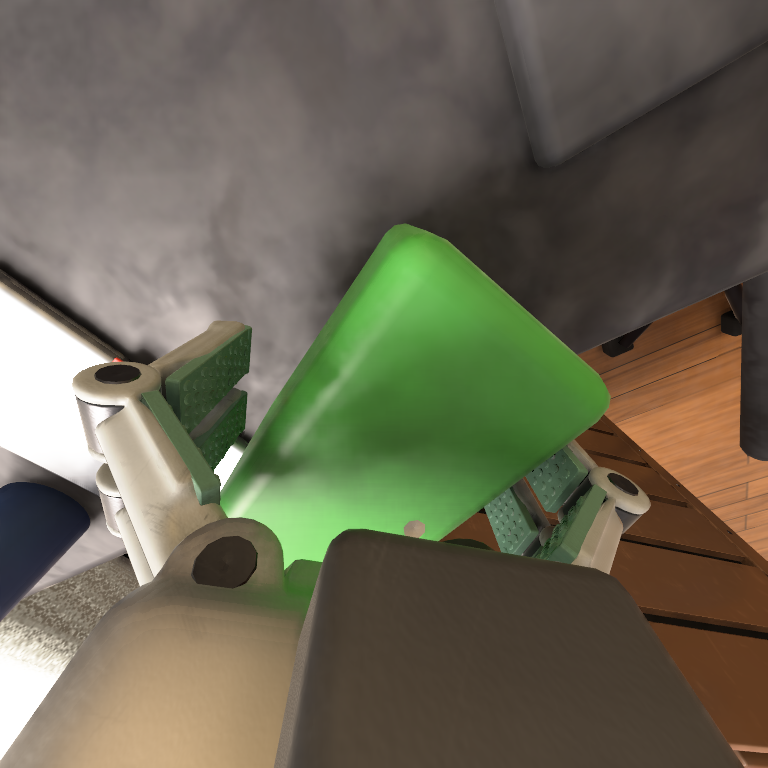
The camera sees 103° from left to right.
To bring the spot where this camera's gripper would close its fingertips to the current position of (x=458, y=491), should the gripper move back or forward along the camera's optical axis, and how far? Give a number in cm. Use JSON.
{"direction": "back", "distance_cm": 3.7}

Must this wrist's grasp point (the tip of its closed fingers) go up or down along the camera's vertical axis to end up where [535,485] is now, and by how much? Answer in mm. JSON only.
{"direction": "down", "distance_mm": 24}

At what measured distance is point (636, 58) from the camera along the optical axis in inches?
4.26

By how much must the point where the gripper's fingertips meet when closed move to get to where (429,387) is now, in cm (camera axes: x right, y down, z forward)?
(1.5, -1.1, -5.6)

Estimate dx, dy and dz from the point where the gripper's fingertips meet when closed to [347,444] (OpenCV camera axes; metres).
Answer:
(-0.008, 0.006, -0.047)

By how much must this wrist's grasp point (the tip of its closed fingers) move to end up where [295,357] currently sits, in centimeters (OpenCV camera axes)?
(-5.1, -2.8, 4.9)

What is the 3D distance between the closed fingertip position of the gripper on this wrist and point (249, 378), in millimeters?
101

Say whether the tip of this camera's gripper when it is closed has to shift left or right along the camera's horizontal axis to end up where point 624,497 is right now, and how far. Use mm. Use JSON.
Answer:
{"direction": "right", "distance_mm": 70}

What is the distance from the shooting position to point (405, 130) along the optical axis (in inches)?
5.19

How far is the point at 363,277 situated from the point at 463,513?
86mm

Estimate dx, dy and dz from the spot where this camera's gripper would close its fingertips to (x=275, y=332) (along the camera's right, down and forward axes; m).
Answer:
(-0.060, -0.042, 0.041)

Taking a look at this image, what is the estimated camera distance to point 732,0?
0.101 m

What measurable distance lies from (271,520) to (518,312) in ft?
0.336

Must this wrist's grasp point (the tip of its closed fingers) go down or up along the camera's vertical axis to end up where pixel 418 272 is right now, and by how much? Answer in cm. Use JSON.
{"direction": "up", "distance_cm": 3.6}

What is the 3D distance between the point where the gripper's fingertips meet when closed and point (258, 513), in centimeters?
6.1

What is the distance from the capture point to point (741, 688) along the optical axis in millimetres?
224

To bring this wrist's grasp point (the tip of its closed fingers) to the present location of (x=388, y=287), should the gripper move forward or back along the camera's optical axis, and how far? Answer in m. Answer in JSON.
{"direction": "back", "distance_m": 0.066}

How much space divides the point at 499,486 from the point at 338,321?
0.073m

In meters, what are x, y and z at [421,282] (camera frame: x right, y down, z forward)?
(0.008, -0.022, 0.067)

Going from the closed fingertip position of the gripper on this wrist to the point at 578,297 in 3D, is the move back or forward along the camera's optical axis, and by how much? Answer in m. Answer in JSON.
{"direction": "forward", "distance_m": 0.032}
